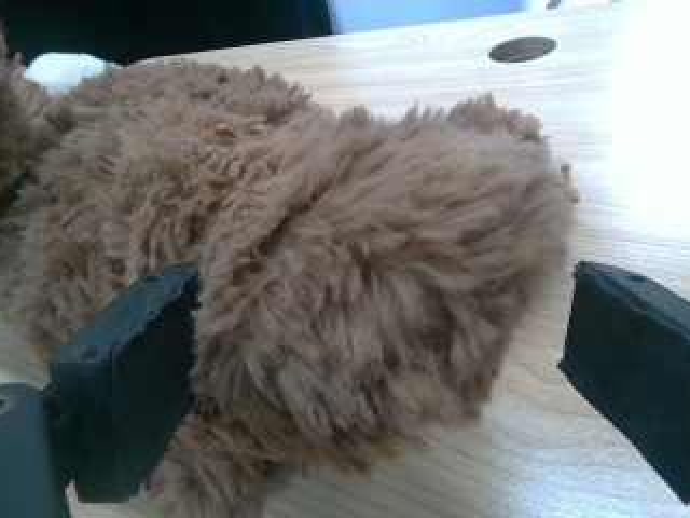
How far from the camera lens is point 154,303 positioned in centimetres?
7.5

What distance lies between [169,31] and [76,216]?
163.0cm

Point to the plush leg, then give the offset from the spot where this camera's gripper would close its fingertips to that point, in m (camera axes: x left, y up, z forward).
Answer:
(374, 314), offset (0.004, -0.003, -0.030)

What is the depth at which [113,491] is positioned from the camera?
65 mm

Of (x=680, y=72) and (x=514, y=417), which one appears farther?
(x=680, y=72)

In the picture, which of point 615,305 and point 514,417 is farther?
point 514,417

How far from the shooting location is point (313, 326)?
3.39 inches

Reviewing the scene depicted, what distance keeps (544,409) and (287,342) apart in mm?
102

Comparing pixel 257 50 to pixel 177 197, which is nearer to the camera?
pixel 177 197

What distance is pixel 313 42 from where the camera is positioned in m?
0.518

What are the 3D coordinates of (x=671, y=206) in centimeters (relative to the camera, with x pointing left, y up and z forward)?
(-14.4, 2.3, 20.6)

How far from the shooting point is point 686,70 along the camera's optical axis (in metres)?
0.284

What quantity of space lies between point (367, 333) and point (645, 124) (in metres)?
0.251

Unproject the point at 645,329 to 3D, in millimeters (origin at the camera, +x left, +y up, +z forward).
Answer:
(-47, -11, 74)

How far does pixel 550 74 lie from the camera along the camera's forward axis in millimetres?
324

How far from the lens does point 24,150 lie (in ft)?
0.511

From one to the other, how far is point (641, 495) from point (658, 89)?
0.800 ft

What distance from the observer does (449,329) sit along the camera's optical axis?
0.083m
